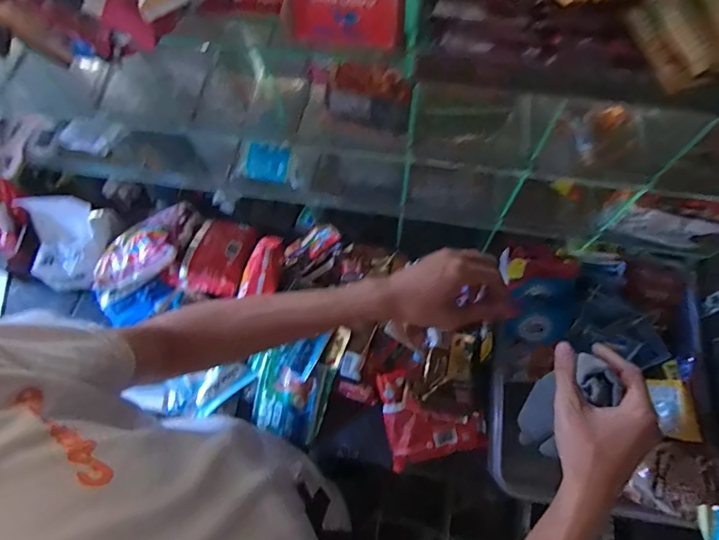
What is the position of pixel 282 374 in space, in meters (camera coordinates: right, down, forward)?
(-0.106, 0.143, 0.590)

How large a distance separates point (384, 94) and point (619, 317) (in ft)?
1.394

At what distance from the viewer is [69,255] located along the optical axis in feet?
2.158

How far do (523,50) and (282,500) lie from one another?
43.4cm

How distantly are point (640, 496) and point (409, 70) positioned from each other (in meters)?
0.566

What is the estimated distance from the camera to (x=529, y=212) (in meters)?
0.811

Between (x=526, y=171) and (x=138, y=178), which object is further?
(x=138, y=178)

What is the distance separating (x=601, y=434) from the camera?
381 mm

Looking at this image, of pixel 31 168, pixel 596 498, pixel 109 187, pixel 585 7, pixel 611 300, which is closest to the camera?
pixel 585 7

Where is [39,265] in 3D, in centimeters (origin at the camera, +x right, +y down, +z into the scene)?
(-48.2, -0.7, 64.7)

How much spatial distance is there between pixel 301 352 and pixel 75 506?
369 millimetres

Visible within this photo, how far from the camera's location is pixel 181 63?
64.0cm

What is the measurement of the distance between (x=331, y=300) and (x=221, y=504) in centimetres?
22.0

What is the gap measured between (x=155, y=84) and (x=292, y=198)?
27.7 centimetres

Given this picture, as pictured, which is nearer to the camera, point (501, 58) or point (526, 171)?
point (501, 58)

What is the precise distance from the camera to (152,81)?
2.110 feet

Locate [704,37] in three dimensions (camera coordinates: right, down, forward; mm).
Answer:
(227, -153, 283)

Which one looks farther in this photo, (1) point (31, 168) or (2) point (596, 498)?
(1) point (31, 168)

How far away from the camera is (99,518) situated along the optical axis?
22.9 cm

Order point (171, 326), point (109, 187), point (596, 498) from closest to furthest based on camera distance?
point (596, 498), point (171, 326), point (109, 187)

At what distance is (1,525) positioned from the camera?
0.196m

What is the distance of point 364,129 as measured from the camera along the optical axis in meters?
0.597

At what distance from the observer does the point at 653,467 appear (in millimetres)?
537
